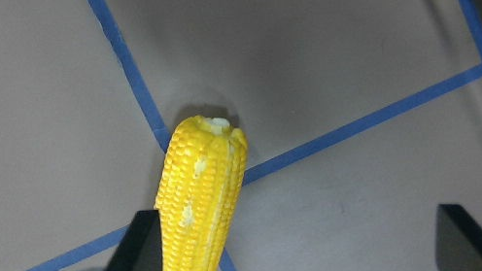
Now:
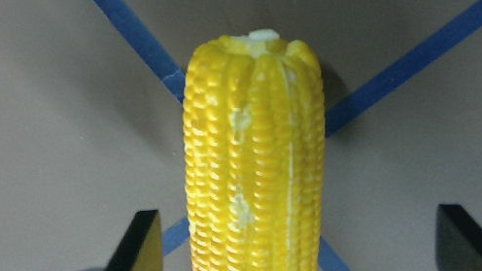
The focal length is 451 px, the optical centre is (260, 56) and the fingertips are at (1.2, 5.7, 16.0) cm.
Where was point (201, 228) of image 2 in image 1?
[161, 222]
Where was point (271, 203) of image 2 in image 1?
[204, 214]
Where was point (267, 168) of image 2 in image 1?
[207, 195]
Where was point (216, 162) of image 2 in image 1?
[180, 186]
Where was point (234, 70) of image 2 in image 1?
[203, 139]
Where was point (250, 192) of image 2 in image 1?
[195, 206]
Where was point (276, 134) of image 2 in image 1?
[216, 177]
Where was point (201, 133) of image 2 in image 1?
[176, 168]
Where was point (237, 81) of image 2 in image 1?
[203, 145]
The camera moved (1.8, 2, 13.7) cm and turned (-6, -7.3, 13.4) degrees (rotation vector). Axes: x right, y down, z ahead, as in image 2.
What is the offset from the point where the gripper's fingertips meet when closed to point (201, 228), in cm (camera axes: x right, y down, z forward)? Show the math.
Same point in image 1: (161, 222)
Lens distortion: small
Corrected for the turn = (161, 222) rotated by (6, 7.3, -13.4) degrees = (255, 179)
Parallax in x = 255 - 201 = 54 px
Pixels from centre = 255 - 260 = -5 px
Depth = (focal length * move right - pixels from centre * move ahead) / parallax = (451 * 1.8 - (-5) * 13.7) / 54 = (811.8 - (-68.5)) / 54 = 880.3 / 54 = 16.3 cm
Right of the camera = (x - centre x) * depth / focal length = (201 - 260) * 16.3 / 451 = -2.1 cm
Down from the camera = (y - centre y) * depth / focal length = (228 - 56) * 16.3 / 451 = 6.2 cm
From the fingertips = (right, down, depth) - fingertips = (-2.1, 6.2, 16.3) - (1.2, 5.7, 16.0) = (-3.3, 0.5, 0.3) cm
Is that point where the fingertips would close? maybe
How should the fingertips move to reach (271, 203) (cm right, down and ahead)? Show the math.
Same point in image 1: (204, 214)
Lens distortion: small
Corrected for the turn = (204, 214) rotated by (6, 7.3, -13.4) degrees = (294, 164)
Parallax in y = 164 - 203 = -39 px
Pixels from centre = 164 - 56 = 108 px
Depth = (focal length * move down - pixels from centre * move ahead) / parallax = (451 * 2 - 108 * 13.7) / (-39) = (902 - 1479.6) / (-39) = -577.6 / (-39) = 14.8 cm
Right of the camera = (x - centre x) * depth / focal length = (271 - 260) * 14.8 / 451 = 0.4 cm
Down from the camera = (y - centre y) * depth / focal length = (203 - 56) * 14.8 / 451 = 4.8 cm
From the fingertips = (right, down, depth) - fingertips = (0.4, 4.8, 14.8) - (1.2, 5.7, 16.0) = (-0.8, -0.9, -1.2) cm
Is that point where the fingertips would close? maybe
